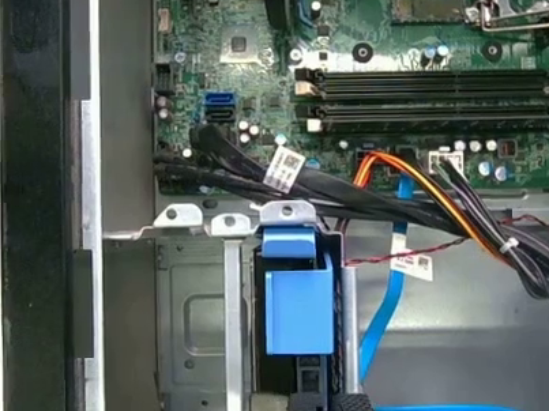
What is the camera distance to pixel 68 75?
16.0 cm

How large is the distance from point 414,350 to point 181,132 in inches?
7.49

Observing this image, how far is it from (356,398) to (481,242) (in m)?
0.132

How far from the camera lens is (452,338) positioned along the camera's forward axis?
12.75 inches

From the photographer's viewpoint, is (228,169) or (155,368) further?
(155,368)

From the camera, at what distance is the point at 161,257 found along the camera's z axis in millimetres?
328

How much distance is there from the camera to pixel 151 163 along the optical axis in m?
0.304

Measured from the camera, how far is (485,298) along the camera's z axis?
32.4 centimetres

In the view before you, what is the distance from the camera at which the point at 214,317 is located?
327 mm

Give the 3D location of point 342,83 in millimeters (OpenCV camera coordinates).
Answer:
(38, -68, 304)

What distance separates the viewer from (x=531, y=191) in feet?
1.030

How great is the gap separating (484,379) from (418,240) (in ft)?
0.305

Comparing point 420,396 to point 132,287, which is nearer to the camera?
point 132,287

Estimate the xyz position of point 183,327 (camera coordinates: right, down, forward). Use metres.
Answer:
(-0.055, 0.074, 0.327)

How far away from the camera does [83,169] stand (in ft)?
0.535

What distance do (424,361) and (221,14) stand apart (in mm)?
240

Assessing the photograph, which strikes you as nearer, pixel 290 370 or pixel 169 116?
pixel 290 370

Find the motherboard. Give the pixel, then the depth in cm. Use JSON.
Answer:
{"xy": [403, 14], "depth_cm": 31.2}

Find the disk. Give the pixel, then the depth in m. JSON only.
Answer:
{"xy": [297, 302], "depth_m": 0.169}
